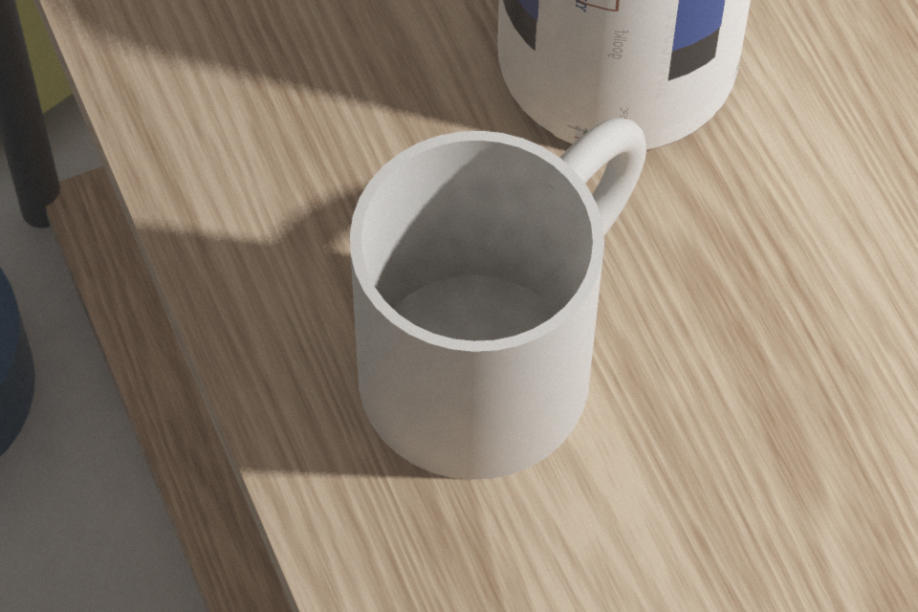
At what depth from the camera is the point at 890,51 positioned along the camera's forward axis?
2.713 feet

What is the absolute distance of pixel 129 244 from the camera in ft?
3.78

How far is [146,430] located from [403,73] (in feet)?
1.09

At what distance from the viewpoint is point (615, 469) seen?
2.488 ft

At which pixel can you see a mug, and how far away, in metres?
(484, 276), 0.783 metres

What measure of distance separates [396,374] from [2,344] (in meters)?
0.41

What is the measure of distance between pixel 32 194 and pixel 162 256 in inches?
14.75

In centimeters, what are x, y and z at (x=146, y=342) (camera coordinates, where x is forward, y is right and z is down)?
(113.0, -13.2, 1.6)

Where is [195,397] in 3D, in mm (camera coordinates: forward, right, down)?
(1118, -110, 38)

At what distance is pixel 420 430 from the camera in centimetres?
73.7

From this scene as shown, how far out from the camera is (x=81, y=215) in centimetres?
115.9

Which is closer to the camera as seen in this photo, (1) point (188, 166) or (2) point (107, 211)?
(1) point (188, 166)

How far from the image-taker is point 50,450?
3.691 feet

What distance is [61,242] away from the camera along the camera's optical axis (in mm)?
1153

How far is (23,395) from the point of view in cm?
111.8

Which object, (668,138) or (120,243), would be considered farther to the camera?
(120,243)

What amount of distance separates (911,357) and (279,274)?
0.19 metres
